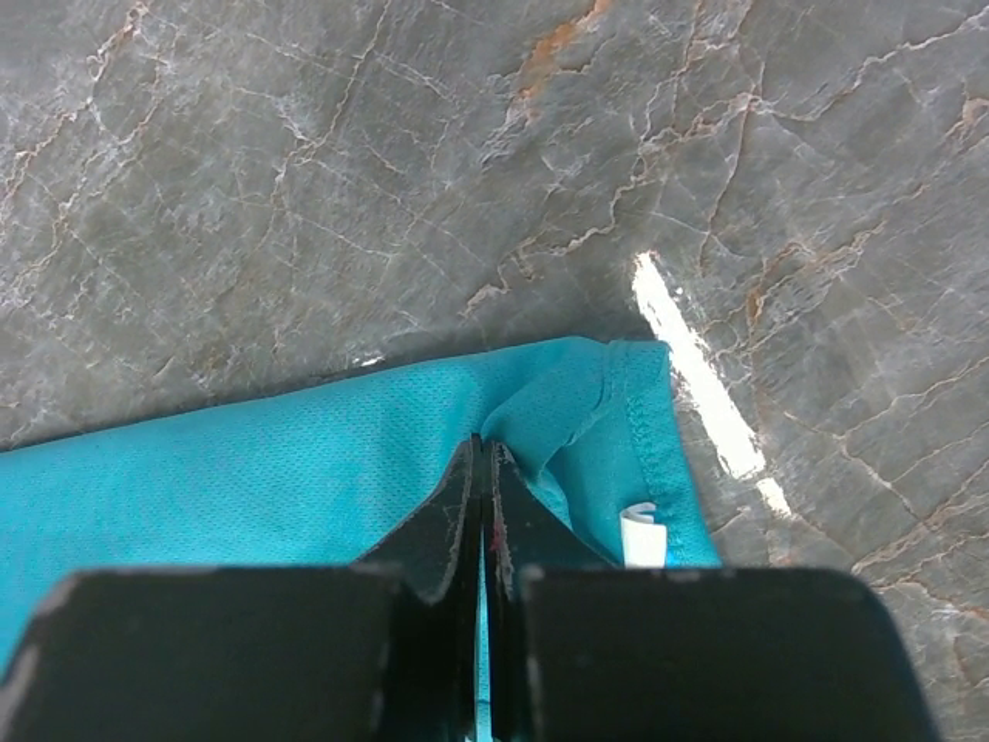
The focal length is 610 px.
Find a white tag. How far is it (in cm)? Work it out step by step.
Pixel: (643, 537)
Edge pixels: (621, 534), (666, 534)
Size in pixels = 666 - 621 = 45 px
Real size ≈ 1.3 cm
Depth = focal length × real size / size in pixels = 610 × 1.3 / 45 = 17.6 cm
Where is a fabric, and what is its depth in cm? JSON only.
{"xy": [300, 478], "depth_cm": 18.5}
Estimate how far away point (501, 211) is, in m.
0.169
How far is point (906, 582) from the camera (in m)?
0.177
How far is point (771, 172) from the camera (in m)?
0.158
